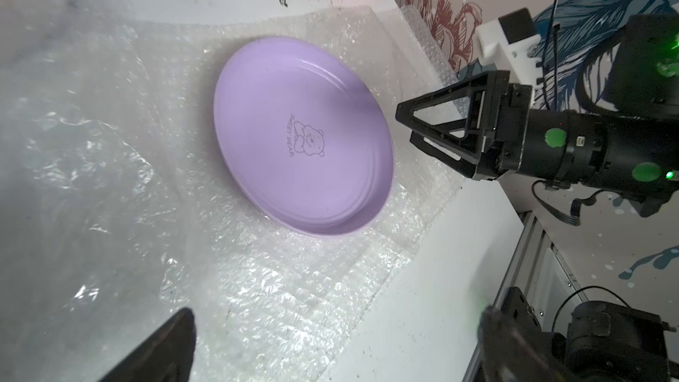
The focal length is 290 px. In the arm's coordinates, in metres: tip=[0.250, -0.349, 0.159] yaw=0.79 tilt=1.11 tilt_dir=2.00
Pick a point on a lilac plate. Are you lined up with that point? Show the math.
Lilac plate: at (302, 137)
Spot straight below the gripper: (214, 327)
Error right in the picture ~ 0.054 m
Error up in the picture ~ 0.163 m
Picture right, in the arm's axes = (cos(yaw), sin(yaw)) = (cos(0.79), sin(0.79)) = (0.704, 0.710)
Picture up, in the arm's axes = (-sin(yaw), cos(yaw)) = (-0.710, 0.704)
Move = error right * picture right + error up * picture up = 0.054 * (0.704, 0.710) + 0.163 * (-0.710, 0.704) = (-0.078, 0.153) m
Goal = tip + move = (0.250, -0.349) + (-0.078, 0.153) = (0.172, -0.196) m
Distance to move = sqrt((-0.078)**2 + 0.153**2) = 0.172 m
Lined up (within 0.02 m)? 0.172 >= 0.02, so no
